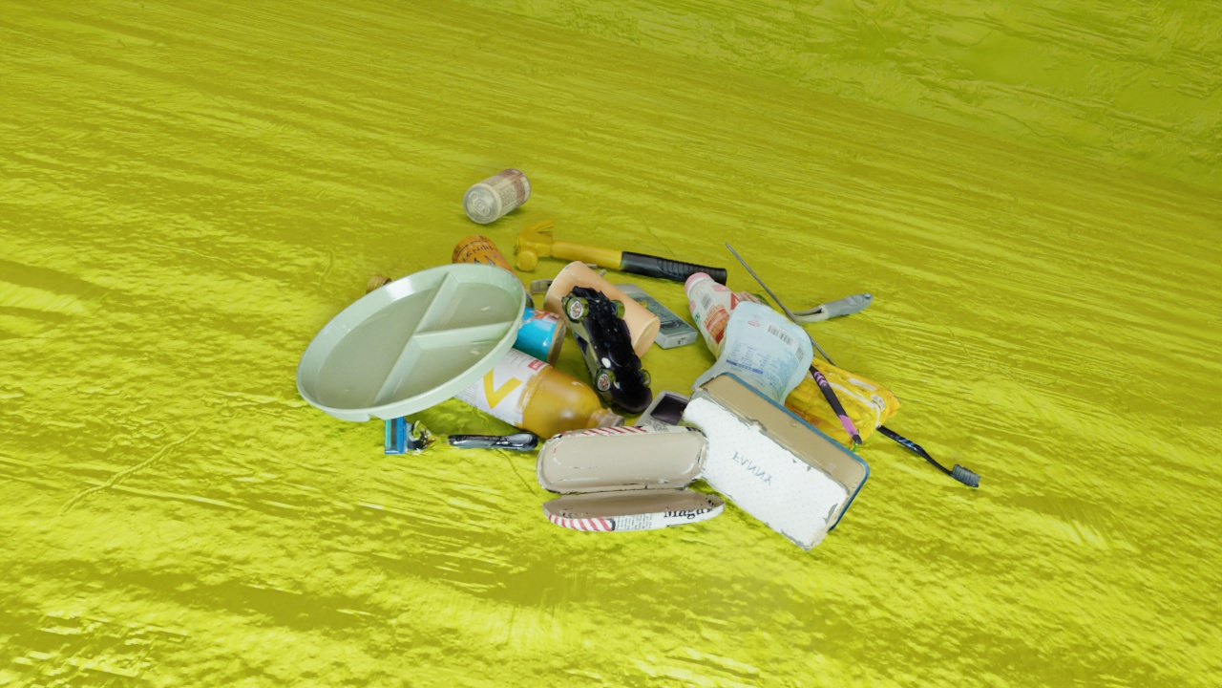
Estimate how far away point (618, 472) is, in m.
0.715
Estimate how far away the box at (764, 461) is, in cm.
80.5
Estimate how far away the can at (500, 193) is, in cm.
129.1
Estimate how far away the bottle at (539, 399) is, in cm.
84.3
